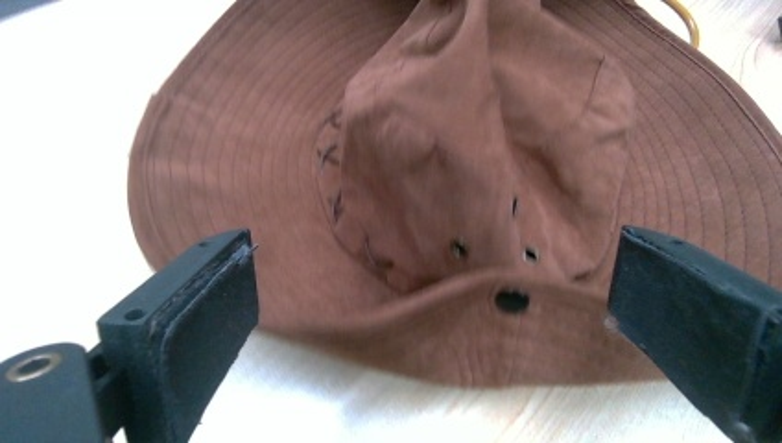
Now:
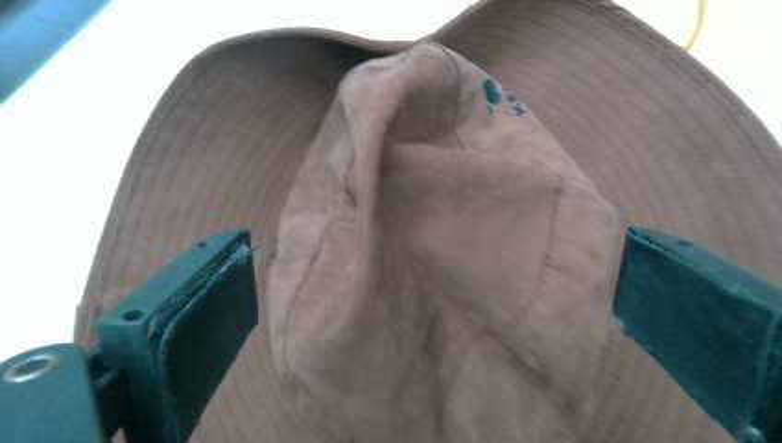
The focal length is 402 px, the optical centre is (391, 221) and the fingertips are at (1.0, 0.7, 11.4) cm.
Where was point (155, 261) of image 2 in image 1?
[223, 96]
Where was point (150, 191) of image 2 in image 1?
[235, 42]
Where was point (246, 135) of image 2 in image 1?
[325, 31]
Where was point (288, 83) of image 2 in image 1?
[371, 3]
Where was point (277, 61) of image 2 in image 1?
out of view
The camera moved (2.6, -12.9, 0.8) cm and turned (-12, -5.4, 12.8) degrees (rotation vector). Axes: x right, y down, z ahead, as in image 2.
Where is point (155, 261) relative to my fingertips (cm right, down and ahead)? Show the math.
Same point in image 1: (223, 96)
Lens distortion: small
Without the rotation = (223, 96) rotated by (12, 5.4, -12.8) degrees = (221, 43)
Parallax in y = 43 − 261 = -218 px
Pixels from centre = 43 − 221 = -178 px
Depth = (focal length × move down − pixels from centre × move ahead) ÷ parallax = (402 × (-12.9) − (-178) × 0.8) ÷ (-218) = (-5185.8 − (-142.4)) ÷ (-218) = -5043.4 ÷ (-218) = 23.1 cm
Right of the camera = (x − centre x) × depth ÷ focal length = (155 − 391) × 23.1 ÷ 402 = -13.6 cm
Down from the camera = (y − centre y) × depth ÷ focal length = (261 − 221) × 23.1 ÷ 402 = 2.3 cm
From the fingertips = (right, down, depth) − fingertips = (-13.6, 2.3, 23.1) − (1.0, 0.7, 11.4) = (-14.6, 1.6, 11.7) cm
Would the fingertips close on that exact spot? no
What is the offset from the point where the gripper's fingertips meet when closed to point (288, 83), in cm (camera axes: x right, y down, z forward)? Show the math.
Same point in image 1: (371, 3)
Lens distortion: small
Without the rotation = (371, 3) rotated by (12, 5.4, -12.8) degrees = (343, -112)
Parallax in y = -112 − 83 = -195 px
Pixels from centre = -112 − 221 = -333 px
Depth = (focal length × move down − pixels from centre × move ahead) ÷ parallax = (402 × (-12.9) − (-333) × 0.8) ÷ (-195) = (-5185.8 − (-266.4)) ÷ (-195) = -4919.4 ÷ (-195) = 25.2 cm
Right of the camera = (x − centre x) × depth ÷ focal length = (288 − 391) × 25.2 ÷ 402 = -6.5 cm
Down from the camera = (y − centre y) × depth ÷ focal length = (83 − 221) × 25.2 ÷ 402 = -8.7 cm
From the fingertips = (right, down, depth) − fingertips = (-6.5, -8.7, 25.2) − (1.0, 0.7, 11.4) = (-7.5, -9.4, 13.8) cm
Would the fingertips close on that exact spot? no
